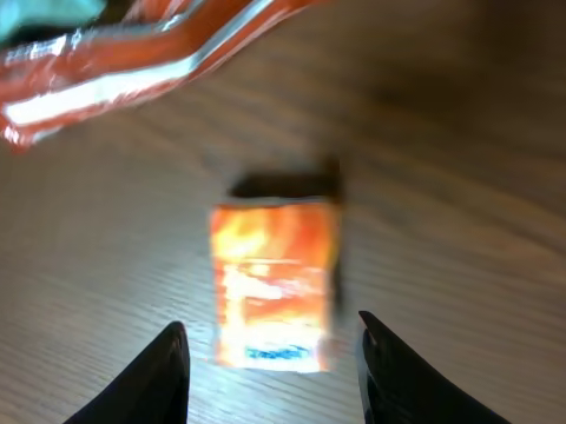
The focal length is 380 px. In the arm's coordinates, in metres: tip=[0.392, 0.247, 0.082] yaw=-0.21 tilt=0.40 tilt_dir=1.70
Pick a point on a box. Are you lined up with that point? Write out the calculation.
Box: at (276, 283)
Going straight down, the gripper lands at: (280, 293)
Error right in the picture ≈ -0.002 m
Error up in the picture ≈ 0.004 m
Picture right, in the arm's axes = (cos(yaw), sin(yaw)) = (cos(-0.21), sin(-0.21)) = (0.978, -0.208)
Picture up, in the arm's axes = (-sin(yaw), cos(yaw)) = (0.208, 0.978)
Move = error right · picture right + error up · picture up = -0.002 · (0.978, -0.208) + 0.004 · (0.208, 0.978) = (-0.001, 0.004) m
New position = tip + move = (0.392, 0.247) + (-0.001, 0.004) = (0.391, 0.251) m
Distance to move = √((-0.001)² + 0.004²) = 0.004 m
Lined up (within 0.02 m)? 0.004 < 0.02, so yes
